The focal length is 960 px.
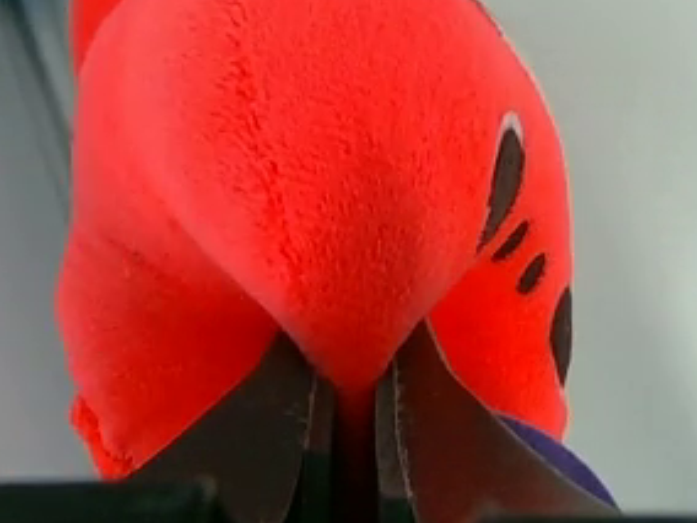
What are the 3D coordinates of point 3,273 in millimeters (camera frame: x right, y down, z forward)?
(-172, 6, 479)

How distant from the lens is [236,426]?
0.093 m

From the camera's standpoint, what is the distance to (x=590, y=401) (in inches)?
15.80

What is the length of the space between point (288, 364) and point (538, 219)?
0.059 m

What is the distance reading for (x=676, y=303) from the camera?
0.386 meters

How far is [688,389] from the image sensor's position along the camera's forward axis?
15.24 inches

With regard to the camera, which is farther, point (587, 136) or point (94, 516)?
point (587, 136)

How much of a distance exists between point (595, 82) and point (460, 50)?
0.284 m

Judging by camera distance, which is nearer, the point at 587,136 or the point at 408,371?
the point at 408,371

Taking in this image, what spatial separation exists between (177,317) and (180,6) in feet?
0.137

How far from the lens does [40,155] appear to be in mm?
514

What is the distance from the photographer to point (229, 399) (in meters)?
0.101

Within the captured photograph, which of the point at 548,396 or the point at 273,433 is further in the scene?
the point at 548,396

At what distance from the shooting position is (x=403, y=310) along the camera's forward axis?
0.114 metres

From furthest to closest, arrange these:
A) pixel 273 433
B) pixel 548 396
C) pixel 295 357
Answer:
pixel 548 396 > pixel 295 357 > pixel 273 433

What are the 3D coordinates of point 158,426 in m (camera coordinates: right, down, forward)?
(-0.026, 0.023, 0.135)

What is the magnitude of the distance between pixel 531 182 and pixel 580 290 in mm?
262

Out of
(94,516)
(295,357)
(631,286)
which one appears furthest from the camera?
(631,286)

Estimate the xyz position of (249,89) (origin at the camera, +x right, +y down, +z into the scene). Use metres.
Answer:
(-0.012, -0.021, 0.115)

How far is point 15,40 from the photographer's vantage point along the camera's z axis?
0.513 metres

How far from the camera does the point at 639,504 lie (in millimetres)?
34

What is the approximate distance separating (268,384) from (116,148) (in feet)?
0.143

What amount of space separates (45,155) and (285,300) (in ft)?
1.434
